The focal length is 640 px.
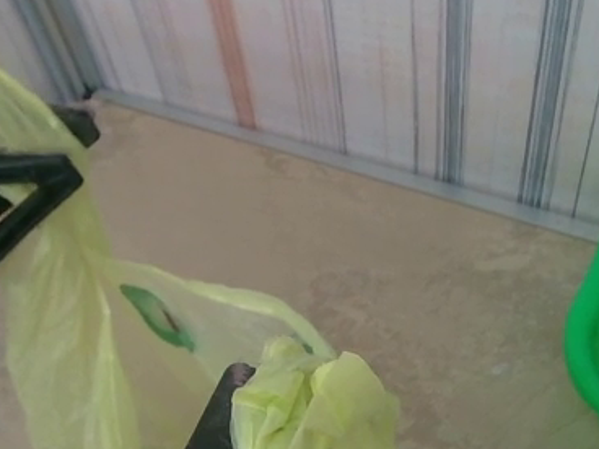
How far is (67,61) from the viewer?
0.887 m

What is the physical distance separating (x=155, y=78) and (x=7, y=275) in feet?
2.080

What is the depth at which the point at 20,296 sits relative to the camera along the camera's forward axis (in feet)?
0.851

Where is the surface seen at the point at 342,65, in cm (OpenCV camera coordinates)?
(4.4, -16.5, 66.1)

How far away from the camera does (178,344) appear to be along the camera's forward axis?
0.281 metres

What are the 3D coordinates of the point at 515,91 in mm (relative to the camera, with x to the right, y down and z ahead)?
(191, -119, 579)

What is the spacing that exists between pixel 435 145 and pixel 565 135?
0.130 m

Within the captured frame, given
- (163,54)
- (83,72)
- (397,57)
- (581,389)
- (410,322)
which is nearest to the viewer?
(581,389)

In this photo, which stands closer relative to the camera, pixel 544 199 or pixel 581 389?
pixel 581 389

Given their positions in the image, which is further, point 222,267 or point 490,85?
point 222,267

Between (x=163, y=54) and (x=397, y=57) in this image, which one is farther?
(x=163, y=54)

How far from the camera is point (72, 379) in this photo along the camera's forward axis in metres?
0.280

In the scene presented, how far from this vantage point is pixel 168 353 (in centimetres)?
28.3

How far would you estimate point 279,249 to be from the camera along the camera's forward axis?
25.17 inches

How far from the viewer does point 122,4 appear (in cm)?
77.6

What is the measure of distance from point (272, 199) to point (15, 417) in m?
0.324

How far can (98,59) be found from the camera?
89.0 centimetres

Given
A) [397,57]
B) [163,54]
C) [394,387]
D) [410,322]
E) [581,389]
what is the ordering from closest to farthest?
1. [581,389]
2. [394,387]
3. [410,322]
4. [397,57]
5. [163,54]

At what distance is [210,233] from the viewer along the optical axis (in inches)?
26.32

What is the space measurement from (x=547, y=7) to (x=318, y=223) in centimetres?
28.6

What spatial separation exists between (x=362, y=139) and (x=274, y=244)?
0.168 meters

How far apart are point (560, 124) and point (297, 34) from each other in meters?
0.272

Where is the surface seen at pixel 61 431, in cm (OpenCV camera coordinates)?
(-10.9, 9.4, 29.0)
